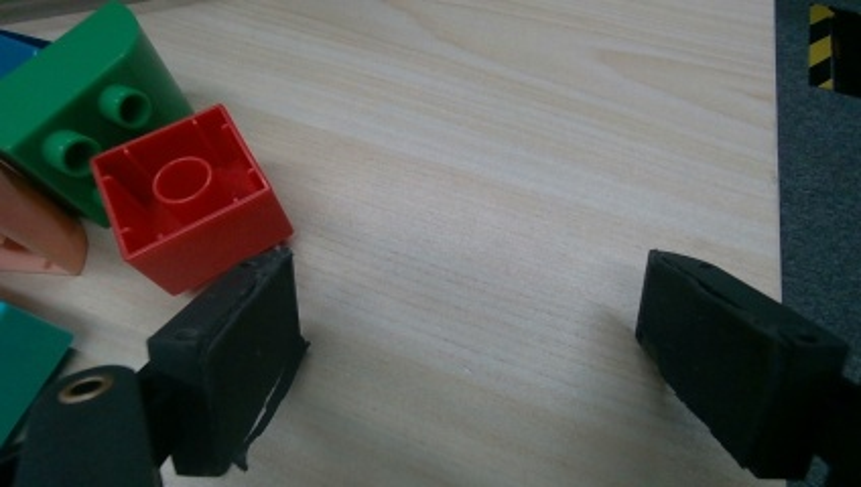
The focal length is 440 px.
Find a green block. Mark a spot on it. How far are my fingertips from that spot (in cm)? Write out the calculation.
Where the fingertips would meet: pixel (464, 269), depth ≈ 11.2 cm
Green block: pixel (88, 114), depth ≈ 10.0 cm
Forward = object depth - fingertip depth = 10.0 - 11.2 = -1.2 cm
Right of the fingertips ≈ -8.7 cm
Down from the fingertips ≈ -3.6 cm
Distance = sqrt(forward^2 + right^2 + down^2) = sqrt((-1.2)^2 + (-8.7)^2 + (-3.6)^2) = 9.5 cm
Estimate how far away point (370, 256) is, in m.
0.11
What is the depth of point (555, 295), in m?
0.11
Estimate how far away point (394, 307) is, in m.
0.11
